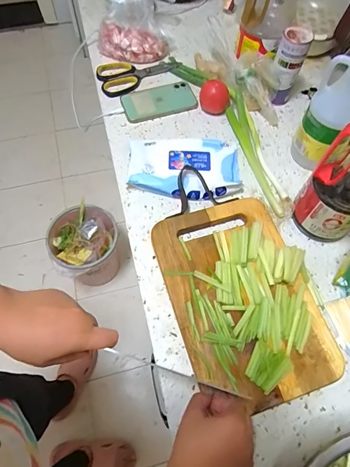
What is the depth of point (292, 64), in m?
0.609
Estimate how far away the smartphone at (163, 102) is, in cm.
67.0
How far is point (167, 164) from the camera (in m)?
0.565
